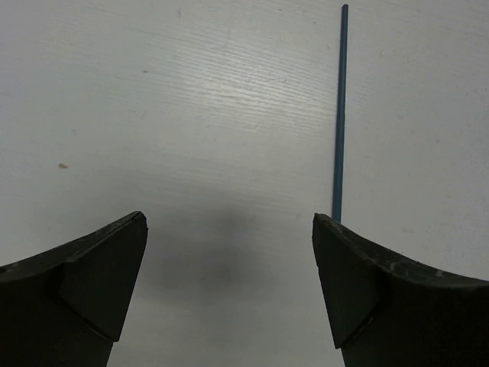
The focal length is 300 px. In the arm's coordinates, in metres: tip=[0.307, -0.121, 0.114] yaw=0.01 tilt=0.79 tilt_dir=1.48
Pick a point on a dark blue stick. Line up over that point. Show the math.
Dark blue stick: at (344, 36)
Where the gripper would land: (220, 193)
Error right in the picture ≈ 0.099 m
Error up in the picture ≈ 0.127 m
Picture right, in the arm's axes = (cos(yaw), sin(yaw)) = (cos(0.01), sin(0.01)) = (1.000, 0.010)
Picture up, in the arm's axes = (-sin(yaw), cos(yaw)) = (-0.010, 1.000)
Move = error right × picture right + error up × picture up = 0.099 × (1.000, 0.010) + 0.127 × (-0.010, 1.000) = (0.098, 0.128) m
New position = tip + move = (0.307, -0.121) + (0.098, 0.128) = (0.405, 0.007) m
Distance to move = √(0.098² + 0.128²) = 0.161 m
Lined up to begin with (within 0.02 m)? 0.161 ≥ 0.02, so no
